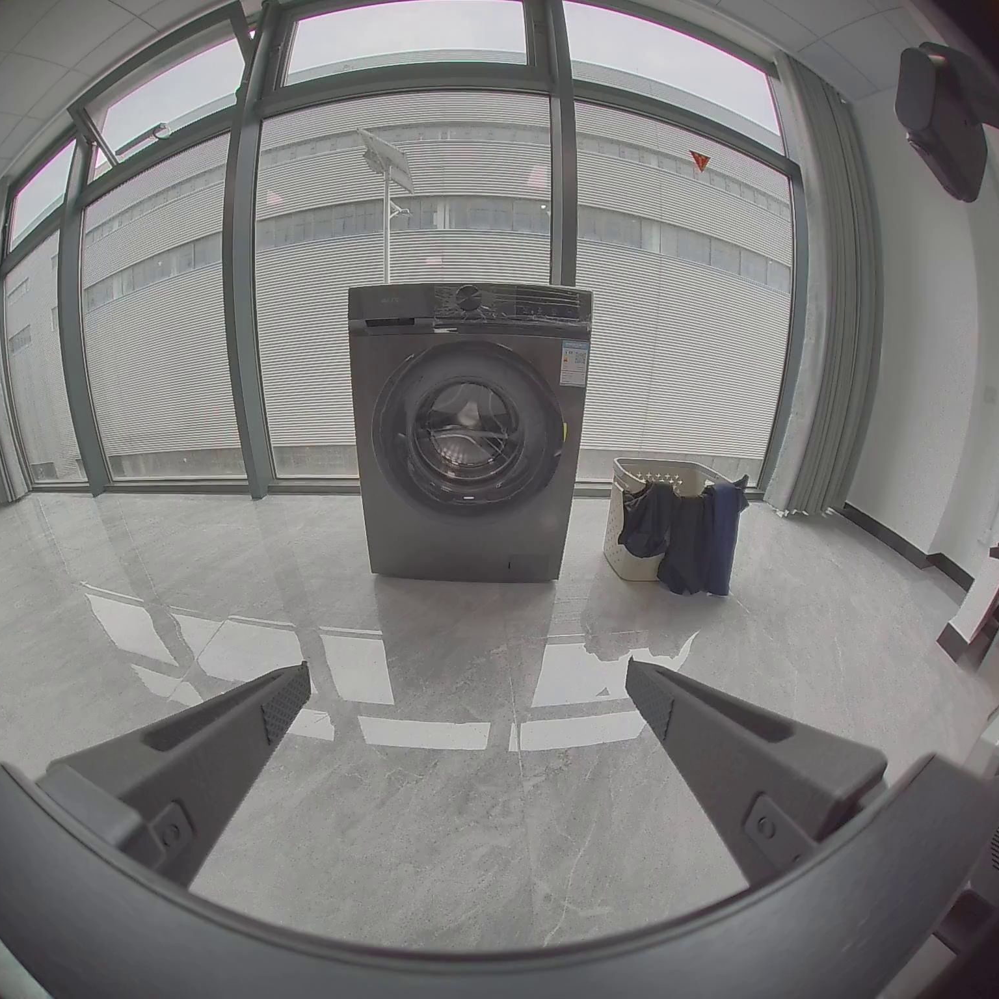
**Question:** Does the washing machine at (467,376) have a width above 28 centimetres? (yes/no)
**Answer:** Yes.

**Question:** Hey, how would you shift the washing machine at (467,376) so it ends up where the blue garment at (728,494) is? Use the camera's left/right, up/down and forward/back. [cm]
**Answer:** 77.6 centimetres right, 27.8 centimetres down, 6.8 centimetres forward.

